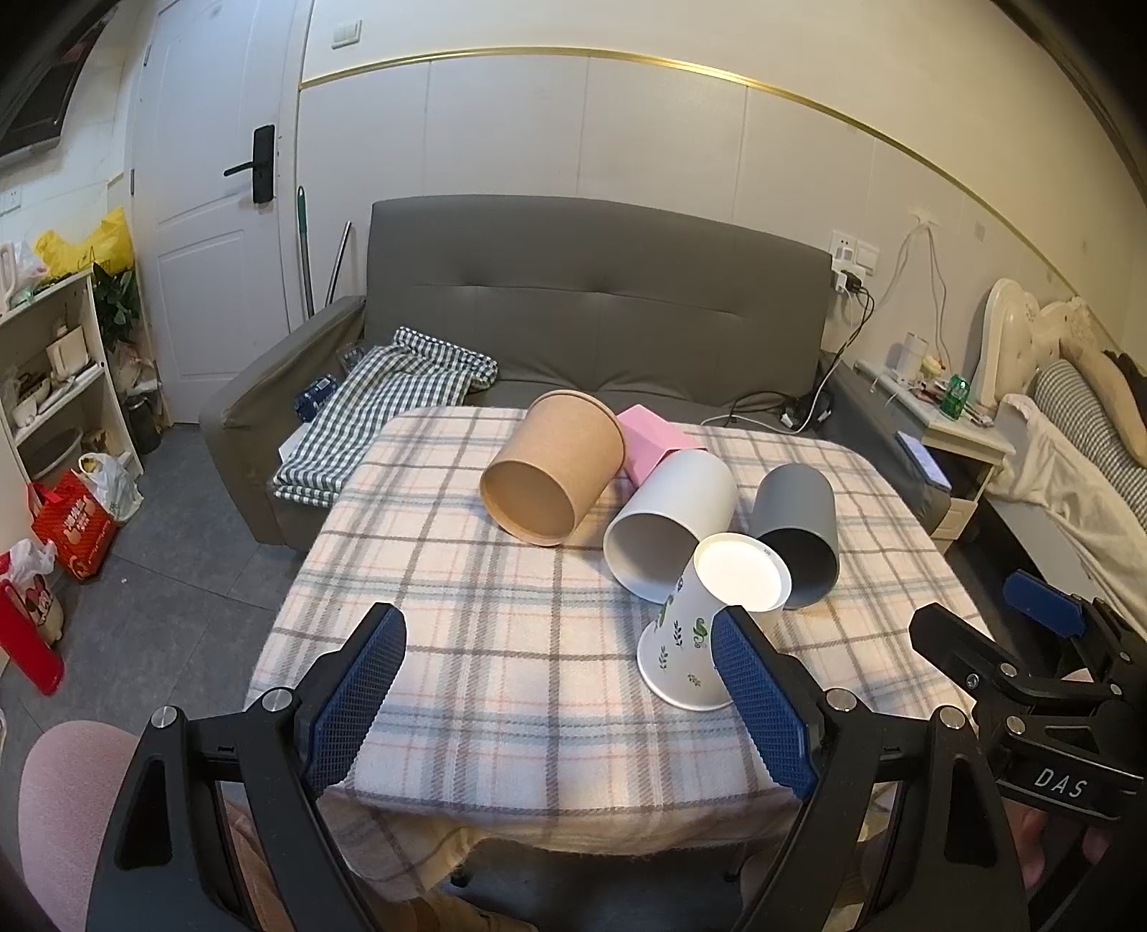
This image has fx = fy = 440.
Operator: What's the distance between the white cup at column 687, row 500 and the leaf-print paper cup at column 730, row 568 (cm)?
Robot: About 6.9 cm.
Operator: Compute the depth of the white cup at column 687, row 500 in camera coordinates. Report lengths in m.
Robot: 0.261 m from the camera.
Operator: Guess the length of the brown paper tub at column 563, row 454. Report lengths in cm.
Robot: Maybe 11.6 cm.
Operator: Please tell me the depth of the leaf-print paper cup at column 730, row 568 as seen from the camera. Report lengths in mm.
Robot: That's 199 mm.
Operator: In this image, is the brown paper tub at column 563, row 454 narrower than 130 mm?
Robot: yes
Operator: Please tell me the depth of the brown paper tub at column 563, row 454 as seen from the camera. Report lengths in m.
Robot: I'd say 0.283 m.
